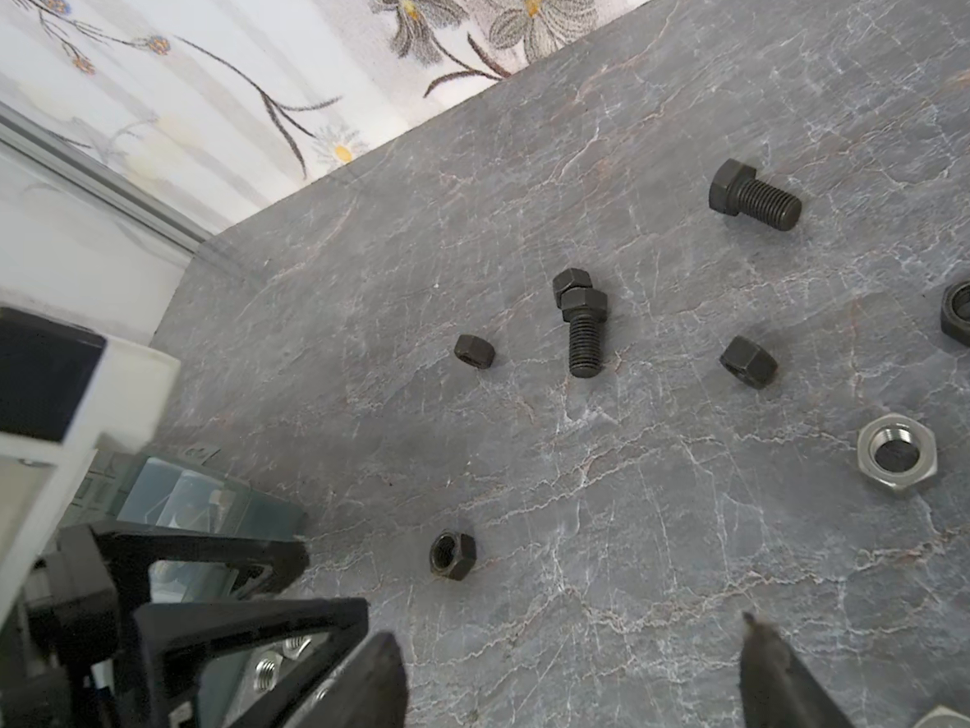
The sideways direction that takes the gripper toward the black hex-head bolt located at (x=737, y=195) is right.
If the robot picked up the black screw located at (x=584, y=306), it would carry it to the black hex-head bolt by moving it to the right in the frame.
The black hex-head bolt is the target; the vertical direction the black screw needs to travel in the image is up.
